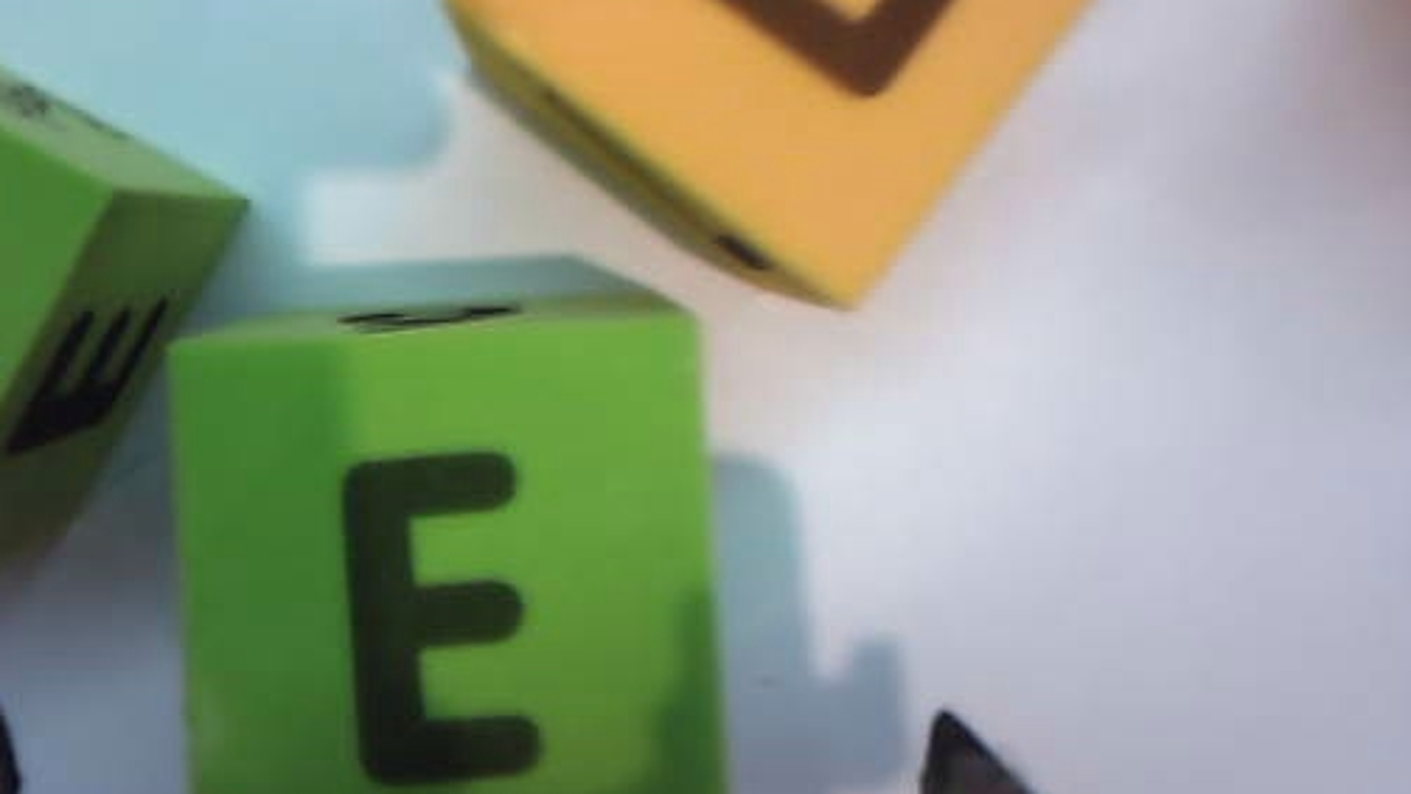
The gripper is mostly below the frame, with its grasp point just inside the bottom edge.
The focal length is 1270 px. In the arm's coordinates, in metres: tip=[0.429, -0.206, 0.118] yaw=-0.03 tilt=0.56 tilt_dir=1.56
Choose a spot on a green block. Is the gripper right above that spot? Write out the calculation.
Green block: pixel (444, 509)
Spot straight below the gripper: (489, 660)
Offset right in the image ≈ -0.004 m
Offset up in the image ≈ 0.014 m
Image right, in the arm's axes = (cos(yaw), sin(yaw)) = (cos(-0.03), sin(-0.03)) = (1.000, -0.030)
Image up, in the arm's axes = (-sin(yaw), cos(yaw)) = (0.030, 1.000)
Move = offset right × image right + offset up × image up = -0.004 × (1.000, -0.030) + 0.014 × (0.030, 1.000) = (-0.004, 0.014) m
New position = tip + move = (0.429, -0.206) + (-0.004, 0.014) = (0.425, -0.192) m
Length of the move = √((-0.004)² + 0.014²) = 0.015 m
Lined up (within 0.02 m)? 0.015 < 0.02, so yes
